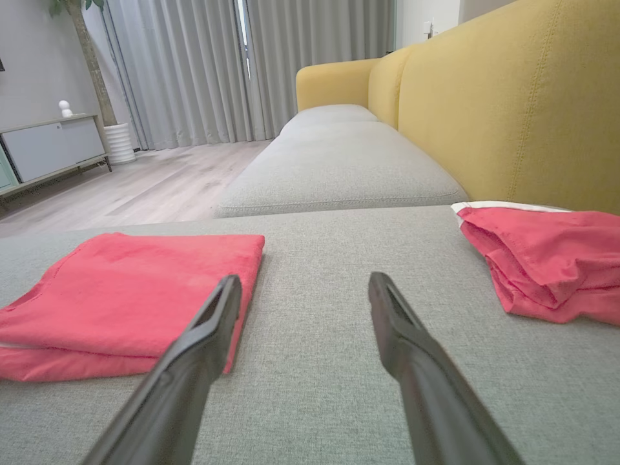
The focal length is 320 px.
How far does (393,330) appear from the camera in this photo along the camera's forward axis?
0.266 ft

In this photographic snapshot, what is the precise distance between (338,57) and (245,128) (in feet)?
4.04

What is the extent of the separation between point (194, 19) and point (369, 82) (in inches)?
80.91

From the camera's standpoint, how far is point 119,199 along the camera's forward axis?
2.00 m

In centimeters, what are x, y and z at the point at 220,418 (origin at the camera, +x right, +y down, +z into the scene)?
(-5.4, 11.2, 18.0)

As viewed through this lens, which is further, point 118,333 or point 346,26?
point 346,26

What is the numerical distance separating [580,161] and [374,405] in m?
0.58

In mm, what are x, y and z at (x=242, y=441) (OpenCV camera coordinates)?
(-38, 118, 168)

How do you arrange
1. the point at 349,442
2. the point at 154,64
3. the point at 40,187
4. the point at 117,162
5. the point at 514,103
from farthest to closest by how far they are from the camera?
the point at 154,64
the point at 117,162
the point at 40,187
the point at 514,103
the point at 349,442

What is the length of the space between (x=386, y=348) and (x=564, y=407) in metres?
0.17

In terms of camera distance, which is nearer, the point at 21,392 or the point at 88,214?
the point at 21,392

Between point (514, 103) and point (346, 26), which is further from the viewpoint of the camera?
point (346, 26)

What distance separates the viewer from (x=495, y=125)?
606 mm

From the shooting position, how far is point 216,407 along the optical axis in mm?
185

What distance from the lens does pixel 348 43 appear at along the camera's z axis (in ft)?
10.86

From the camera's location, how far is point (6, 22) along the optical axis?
7.399ft

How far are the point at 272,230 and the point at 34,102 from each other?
10.320 ft

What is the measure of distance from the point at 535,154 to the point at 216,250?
0.55m

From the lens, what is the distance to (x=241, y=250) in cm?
30.0

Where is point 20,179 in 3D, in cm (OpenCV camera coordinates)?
(-187.0, -34.4, 197.2)

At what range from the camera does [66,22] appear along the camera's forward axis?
9.314ft

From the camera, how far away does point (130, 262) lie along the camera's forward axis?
27.9 centimetres

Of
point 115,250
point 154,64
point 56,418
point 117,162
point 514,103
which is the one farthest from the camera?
point 154,64
